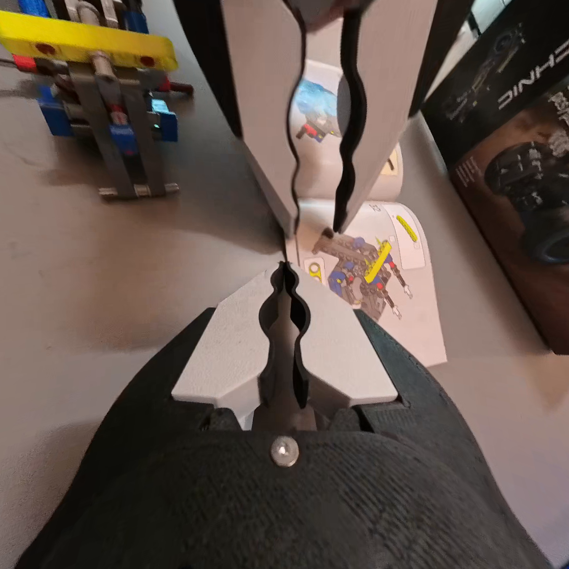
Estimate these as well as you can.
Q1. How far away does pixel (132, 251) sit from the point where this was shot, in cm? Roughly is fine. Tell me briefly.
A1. Around 13 cm.

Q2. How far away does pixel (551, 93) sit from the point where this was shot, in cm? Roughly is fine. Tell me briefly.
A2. Around 16 cm.

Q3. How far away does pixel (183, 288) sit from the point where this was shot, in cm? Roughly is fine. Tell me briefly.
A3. Around 14 cm.

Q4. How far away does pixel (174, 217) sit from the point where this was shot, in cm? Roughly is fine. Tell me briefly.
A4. Around 14 cm.

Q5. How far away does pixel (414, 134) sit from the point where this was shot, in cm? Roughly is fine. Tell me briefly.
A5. Around 23 cm.

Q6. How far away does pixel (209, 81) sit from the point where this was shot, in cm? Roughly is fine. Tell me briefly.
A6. Around 9 cm.

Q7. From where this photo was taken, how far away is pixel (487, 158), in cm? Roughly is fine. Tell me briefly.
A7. Depth: 20 cm.

